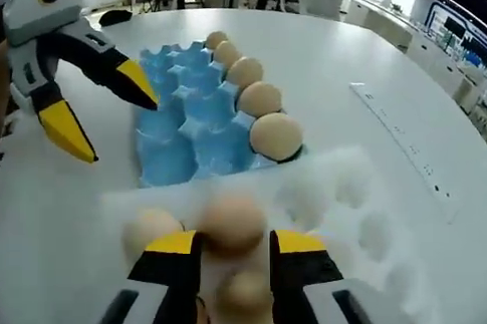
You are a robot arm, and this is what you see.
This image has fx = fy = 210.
I'm wondering whether the tan egg at (274, 134) is less wide than 2.3 centimetres.
no
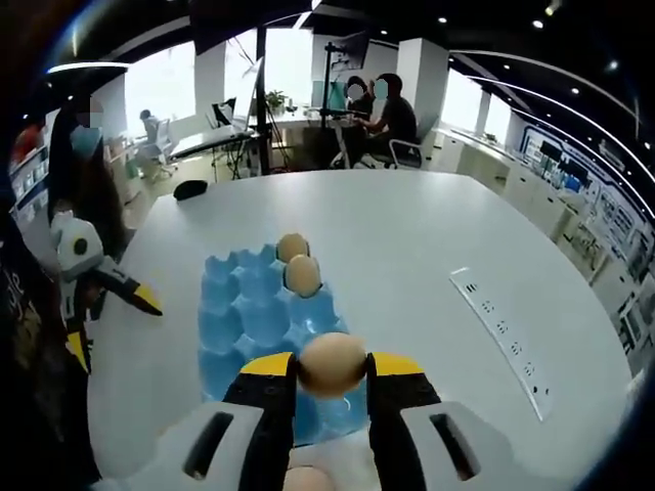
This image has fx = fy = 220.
I'm wondering whether the brown egg at (301, 271) is less wide than 7 centimetres.
yes
